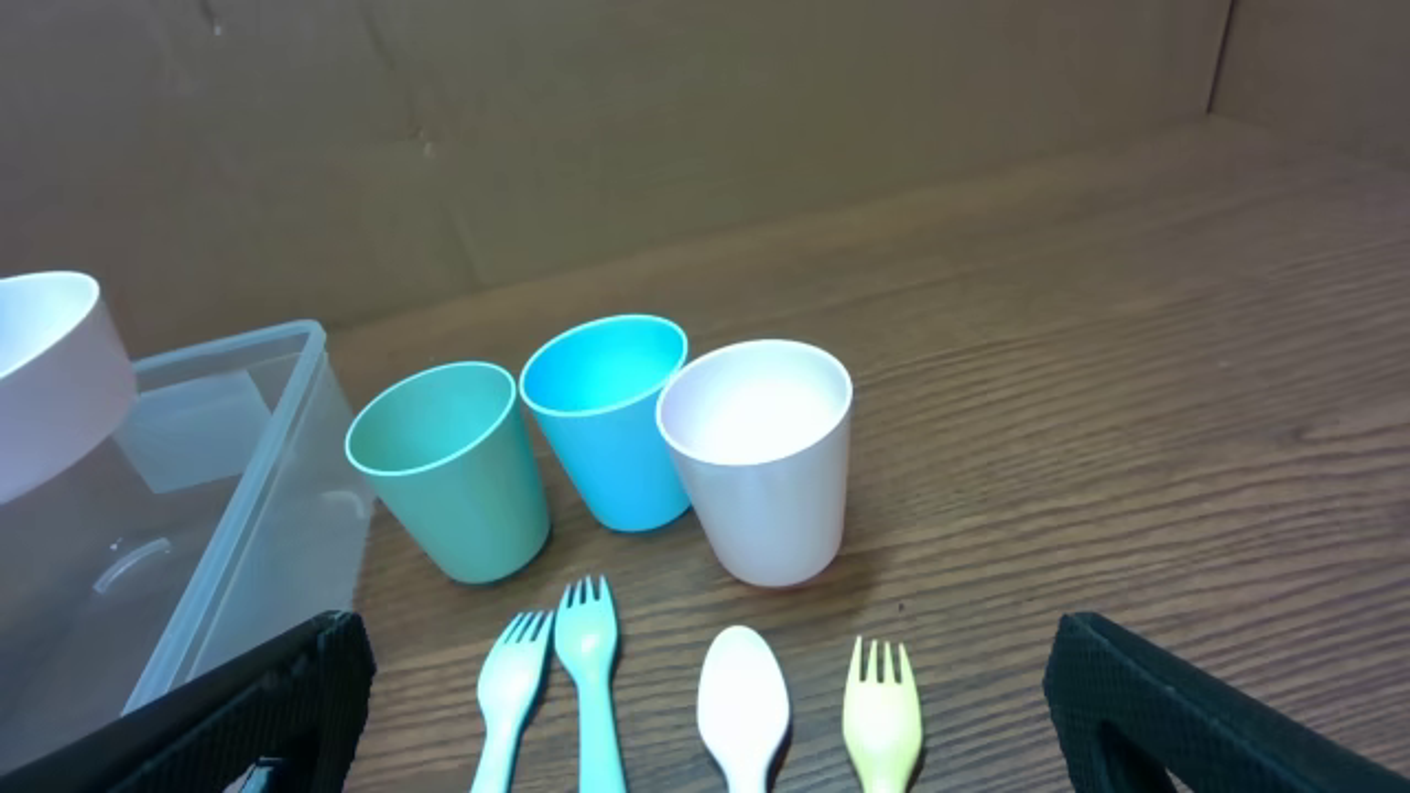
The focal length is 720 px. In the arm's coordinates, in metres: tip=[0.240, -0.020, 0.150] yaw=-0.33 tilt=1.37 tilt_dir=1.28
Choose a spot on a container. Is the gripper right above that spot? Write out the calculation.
Container: at (183, 547)
Spot straight below the gripper: below the picture
Offset right in the picture ≈ -0.329 m
Offset up in the picture ≈ 0.215 m
Picture right, in the arm's axes = (cos(yaw), sin(yaw)) = (cos(-0.33), sin(-0.33)) = (0.946, -0.324)
Picture up, in the arm's axes = (-sin(yaw), cos(yaw)) = (0.324, 0.946)
Move = offset right × picture right + offset up × picture up = -0.329 × (0.946, -0.324) + 0.215 × (0.324, 0.946) = (-0.242, 0.310) m
New position = tip + move = (0.240, -0.020) + (-0.242, 0.310) = (-0.002, 0.290) m
Length of the move = √((-0.242)² + 0.310²) = 0.393 m
Lined up (within 0.02 m)? 0.393 ≥ 0.02, so no
